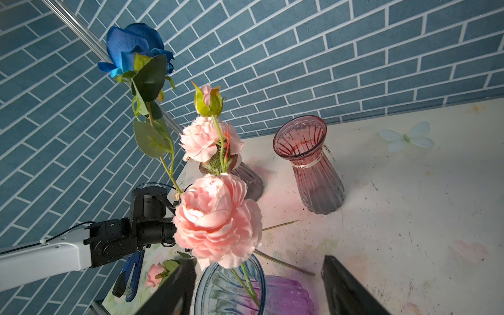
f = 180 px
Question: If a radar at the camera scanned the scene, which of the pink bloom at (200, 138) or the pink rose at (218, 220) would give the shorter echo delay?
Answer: The pink rose.

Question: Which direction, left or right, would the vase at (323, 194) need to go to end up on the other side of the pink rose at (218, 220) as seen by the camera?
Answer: Left.

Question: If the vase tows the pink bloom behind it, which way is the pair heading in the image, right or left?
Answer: Right.

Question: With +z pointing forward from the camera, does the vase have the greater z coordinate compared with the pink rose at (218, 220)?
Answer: Yes.

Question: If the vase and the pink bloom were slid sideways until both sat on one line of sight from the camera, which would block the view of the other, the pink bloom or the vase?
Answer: The pink bloom.

